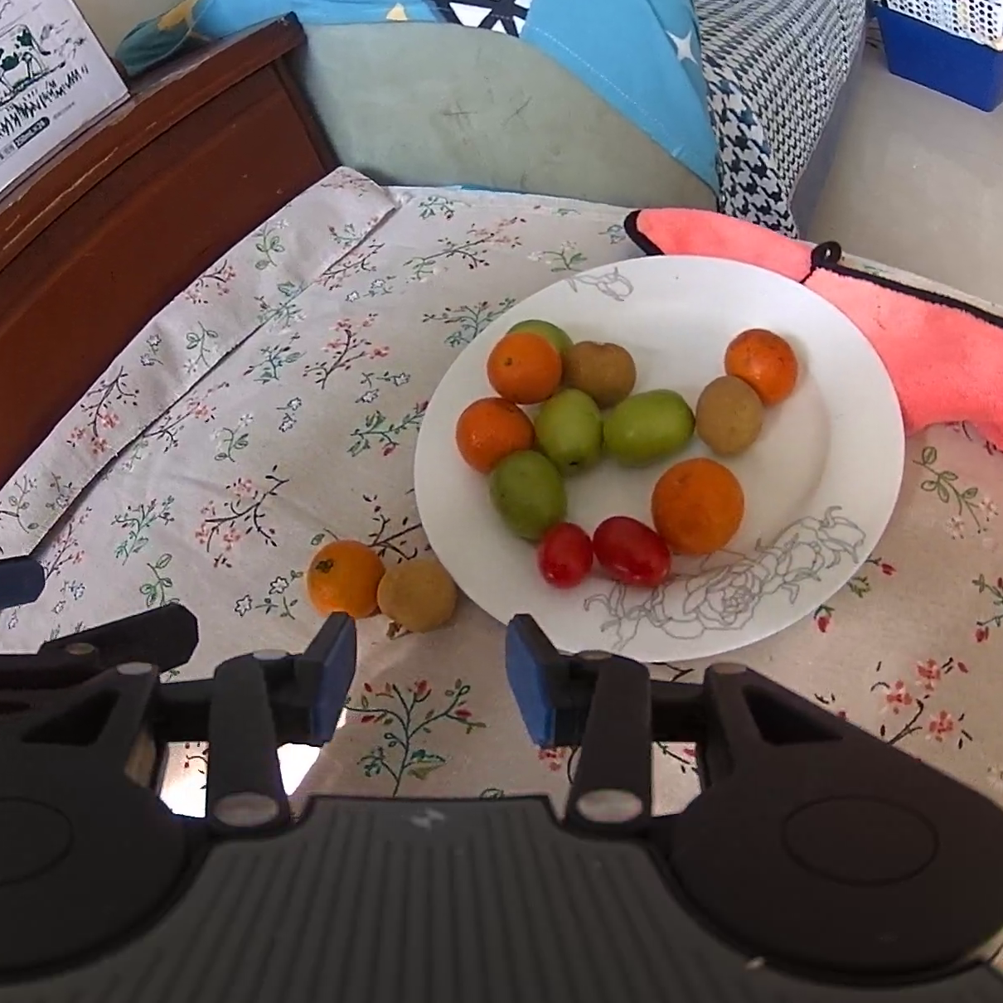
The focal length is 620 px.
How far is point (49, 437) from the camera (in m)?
0.355
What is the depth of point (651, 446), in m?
0.218
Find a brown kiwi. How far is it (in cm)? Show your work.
Pixel: (417, 595)
Edge pixels: (380, 609), (455, 584)
Apparent size = √((455 - 380)² + (609 - 584)²) = 79 px
True size ≈ 2.9 cm
Depth = focal length · true size / apparent size = 620 · 2.9 / 79 = 22.8 cm
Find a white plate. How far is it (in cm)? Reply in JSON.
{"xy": [841, 440], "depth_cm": 19.5}
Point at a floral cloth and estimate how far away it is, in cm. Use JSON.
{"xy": [237, 389], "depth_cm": 37.1}
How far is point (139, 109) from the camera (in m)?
0.324
